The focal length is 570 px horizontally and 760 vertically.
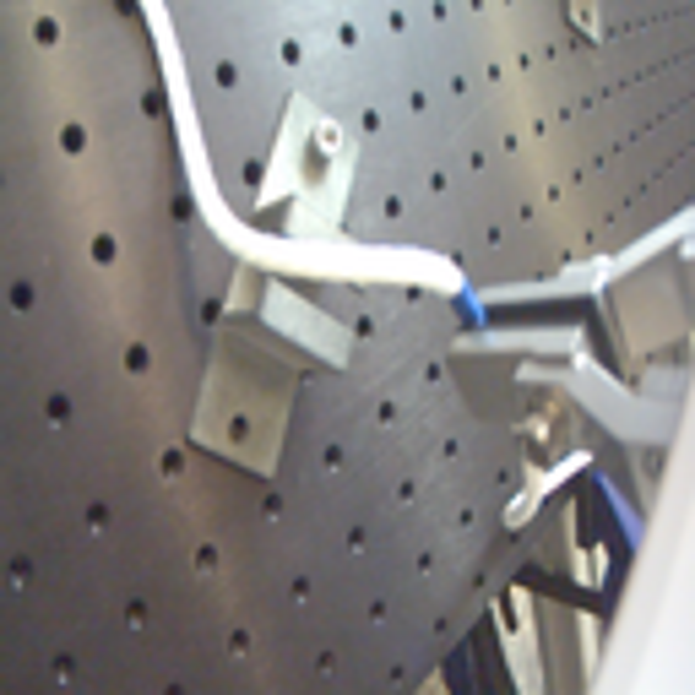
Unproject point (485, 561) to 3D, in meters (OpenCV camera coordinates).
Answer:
(0.056, 0.067, 0.231)

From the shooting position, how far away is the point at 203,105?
6.18 inches

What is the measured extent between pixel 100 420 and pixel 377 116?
0.119 metres

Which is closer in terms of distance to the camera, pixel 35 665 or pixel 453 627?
pixel 35 665

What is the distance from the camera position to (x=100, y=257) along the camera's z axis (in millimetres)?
152

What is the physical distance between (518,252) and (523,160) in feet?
0.106

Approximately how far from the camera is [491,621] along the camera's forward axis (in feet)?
1.197

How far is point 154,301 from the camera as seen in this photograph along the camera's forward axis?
150 millimetres

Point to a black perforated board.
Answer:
(111, 545)

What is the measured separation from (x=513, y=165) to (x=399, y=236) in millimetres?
72

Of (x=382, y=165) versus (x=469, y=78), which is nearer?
(x=382, y=165)

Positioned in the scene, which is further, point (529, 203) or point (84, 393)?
point (529, 203)

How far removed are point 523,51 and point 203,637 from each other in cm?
22.6

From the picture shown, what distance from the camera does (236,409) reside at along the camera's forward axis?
0.161 meters

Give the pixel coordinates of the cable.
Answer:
[355, 263]

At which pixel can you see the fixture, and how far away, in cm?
(268, 323), 14.0 cm

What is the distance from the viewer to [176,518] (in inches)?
6.08

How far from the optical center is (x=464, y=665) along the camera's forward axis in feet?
1.252

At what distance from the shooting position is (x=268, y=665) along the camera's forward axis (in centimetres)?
17.2

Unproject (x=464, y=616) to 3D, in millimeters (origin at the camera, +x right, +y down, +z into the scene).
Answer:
(46, 83, 224)
